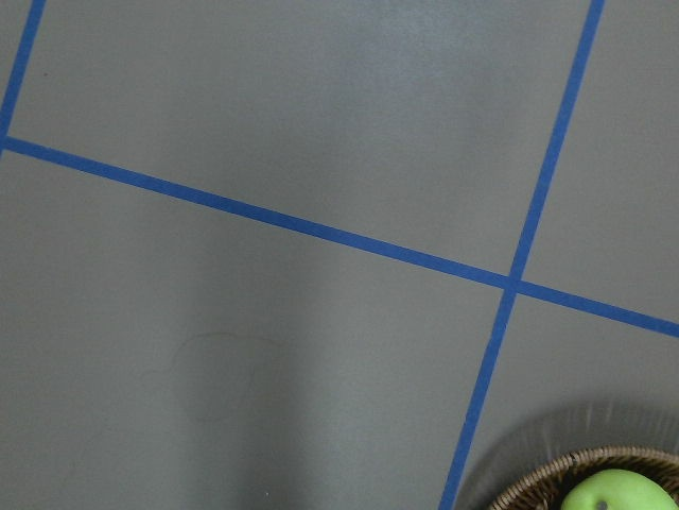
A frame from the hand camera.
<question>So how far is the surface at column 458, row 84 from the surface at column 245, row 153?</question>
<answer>6.6 in.</answer>
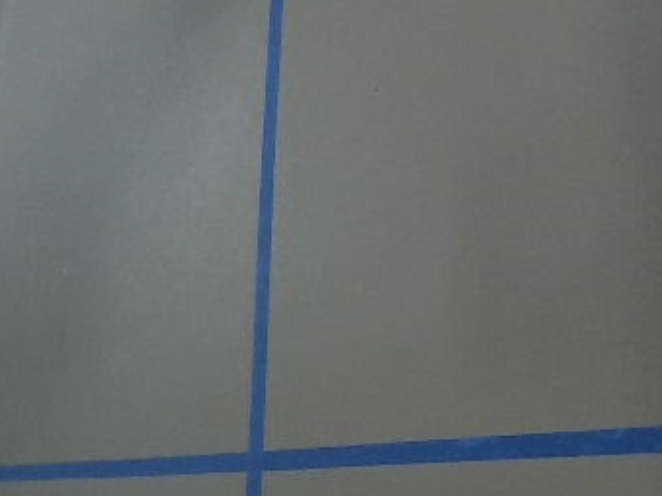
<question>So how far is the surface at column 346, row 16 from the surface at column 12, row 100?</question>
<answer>12.8 in.</answer>
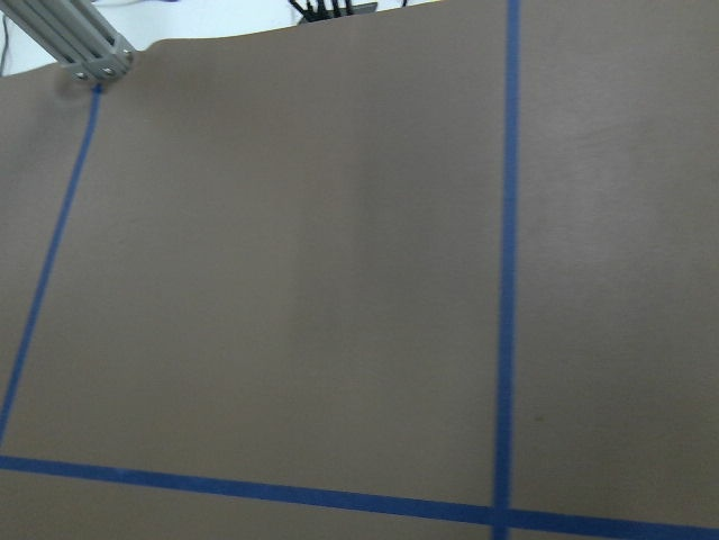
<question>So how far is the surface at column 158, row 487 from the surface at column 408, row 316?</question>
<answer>8.4 in.</answer>
